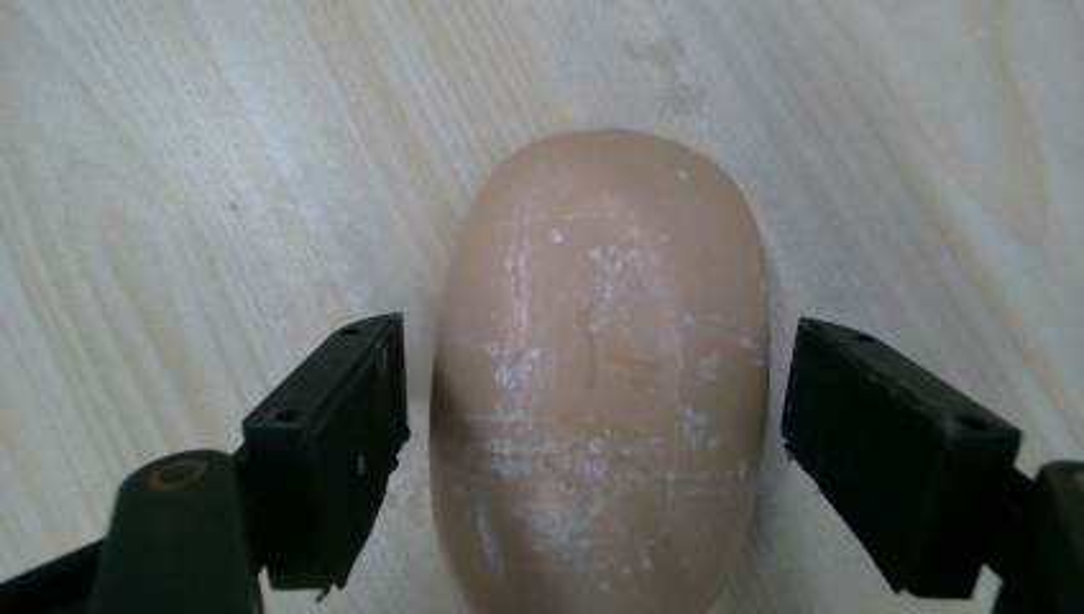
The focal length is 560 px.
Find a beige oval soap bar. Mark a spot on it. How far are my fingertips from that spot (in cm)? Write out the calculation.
Where the fingertips would meet: pixel (585, 339), depth ~ 11.2 cm
Beige oval soap bar: pixel (599, 377), depth ~ 8.6 cm
Ahead = object depth - fingertip depth = 8.6 - 11.2 = -2.6 cm
Right of the fingertips ~ 0.0 cm
Down from the fingertips ~ 0.4 cm
Total distance = sqrt(ahead**2 + right**2 + down**2) = sqrt((-2.6)**2 + 0.0**2 + 0.4**2) = 2.6 cm
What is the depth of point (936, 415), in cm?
6.4
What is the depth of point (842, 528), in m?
0.116
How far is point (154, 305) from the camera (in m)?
0.114
